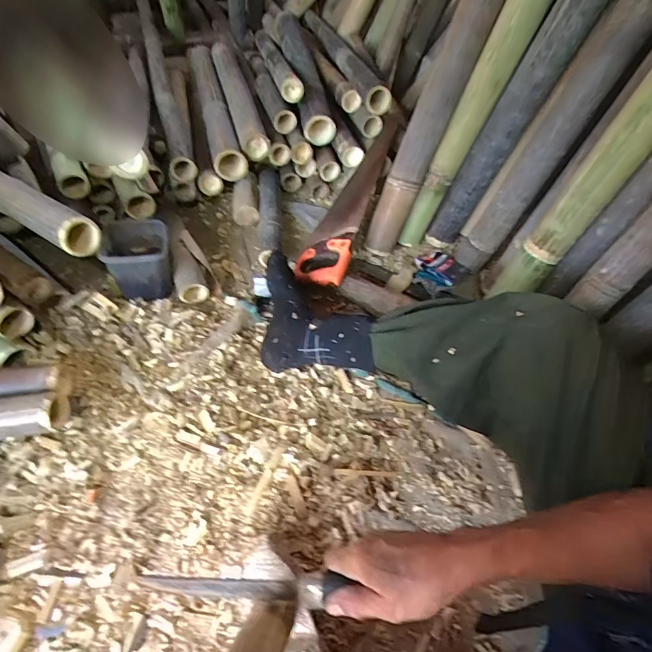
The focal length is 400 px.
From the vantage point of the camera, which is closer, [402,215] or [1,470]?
[1,470]

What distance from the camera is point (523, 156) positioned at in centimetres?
74.7

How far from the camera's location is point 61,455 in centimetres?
59.0

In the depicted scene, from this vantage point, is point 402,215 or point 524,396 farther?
point 402,215

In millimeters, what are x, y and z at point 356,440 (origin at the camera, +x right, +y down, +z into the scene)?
(48, 183, 643)

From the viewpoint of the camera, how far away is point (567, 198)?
25.06 inches

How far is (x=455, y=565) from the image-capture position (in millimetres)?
352

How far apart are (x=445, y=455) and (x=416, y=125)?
57.7cm

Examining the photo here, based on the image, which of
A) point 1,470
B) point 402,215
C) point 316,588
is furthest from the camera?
point 402,215

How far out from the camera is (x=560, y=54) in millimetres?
656

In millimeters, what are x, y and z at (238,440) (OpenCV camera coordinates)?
(-134, 175, 620)

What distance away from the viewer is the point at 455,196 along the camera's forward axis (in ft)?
2.800

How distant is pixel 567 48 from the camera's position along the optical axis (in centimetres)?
65.0

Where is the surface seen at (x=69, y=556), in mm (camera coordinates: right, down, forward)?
(-329, 297, 520)

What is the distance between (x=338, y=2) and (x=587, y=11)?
123.3 cm

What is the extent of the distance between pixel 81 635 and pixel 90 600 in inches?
1.36

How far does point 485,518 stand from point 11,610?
0.613 m

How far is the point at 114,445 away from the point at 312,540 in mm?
326

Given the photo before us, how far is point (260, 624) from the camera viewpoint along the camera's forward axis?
387 millimetres

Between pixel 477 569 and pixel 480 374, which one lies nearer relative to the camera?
pixel 477 569

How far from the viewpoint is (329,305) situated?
0.820m

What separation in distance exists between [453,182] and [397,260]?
0.640 ft

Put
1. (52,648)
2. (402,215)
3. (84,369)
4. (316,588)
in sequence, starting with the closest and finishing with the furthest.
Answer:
(316,588)
(52,648)
(84,369)
(402,215)
